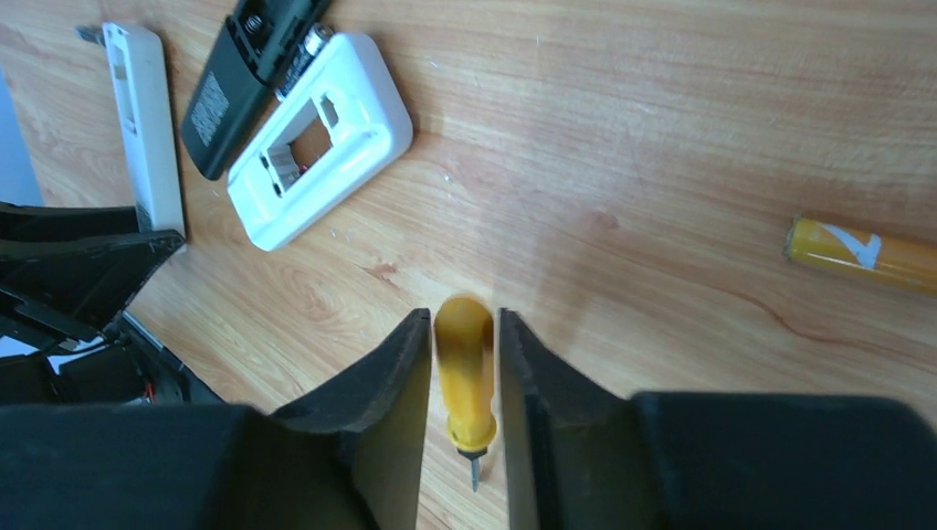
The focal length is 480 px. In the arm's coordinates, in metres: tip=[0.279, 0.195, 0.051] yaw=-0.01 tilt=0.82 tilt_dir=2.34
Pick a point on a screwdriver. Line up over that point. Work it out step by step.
Screwdriver: at (463, 328)
Spot straight below the gripper: (511, 283)
Error right in the picture ≈ 0.011 m (as if seen from straight overhead; perspective puts the point's pixel left of the landing spot)
Error up in the picture ≈ 0.002 m
Picture right, in the arm's axes = (cos(yaw), sin(yaw)) = (cos(-0.01), sin(-0.01)) = (1.000, -0.010)
Picture up, in the arm's axes = (-sin(yaw), cos(yaw)) = (0.010, 1.000)
Move = error right * picture right + error up * picture up = 0.011 * (1.000, -0.010) + 0.002 * (0.010, 1.000) = (0.011, 0.002) m
Goal = tip + move = (0.279, 0.195) + (0.011, 0.002) = (0.290, 0.197) m
Distance to move = sqrt(0.011^2 + 0.002^2) = 0.011 m
Lined up before the move (within 0.02 m)? 0.011 < 0.02, so yes
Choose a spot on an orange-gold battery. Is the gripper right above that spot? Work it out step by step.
Orange-gold battery: at (890, 260)
Spot straight below the gripper: (511, 283)
Error right in the picture ≈ 0.103 m
Error up in the picture ≈ 0.032 m
Picture right, in the arm's axes = (cos(yaw), sin(yaw)) = (cos(-0.01), sin(-0.01)) = (1.000, -0.010)
Picture up, in the arm's axes = (-sin(yaw), cos(yaw)) = (0.010, 1.000)
Move = error right * picture right + error up * picture up = 0.103 * (1.000, -0.010) + 0.032 * (0.010, 1.000) = (0.103, 0.031) m
Goal = tip + move = (0.279, 0.195) + (0.103, 0.031) = (0.382, 0.226) m
Distance to move = sqrt(0.103^2 + 0.031^2) = 0.108 m
Lined up (within 0.02 m)? 0.108 >= 0.02, so no
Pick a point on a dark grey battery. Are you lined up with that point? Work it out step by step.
Dark grey battery: at (320, 33)
Spot straight below the gripper: (511, 283)
Error right in the picture ≈ -0.085 m
Error up in the picture ≈ 0.092 m
Picture right, in the arm's axes = (cos(yaw), sin(yaw)) = (cos(-0.01), sin(-0.01)) = (1.000, -0.010)
Picture up, in the arm's axes = (-sin(yaw), cos(yaw)) = (0.010, 1.000)
Move = error right * picture right + error up * picture up = -0.085 * (1.000, -0.010) + 0.092 * (0.010, 1.000) = (-0.084, 0.093) m
Goal = tip + move = (0.279, 0.195) + (-0.084, 0.093) = (0.195, 0.288) m
Distance to move = sqrt((-0.084)^2 + 0.093^2) = 0.125 m
Lined up (within 0.02 m)? 0.125 >= 0.02, so no
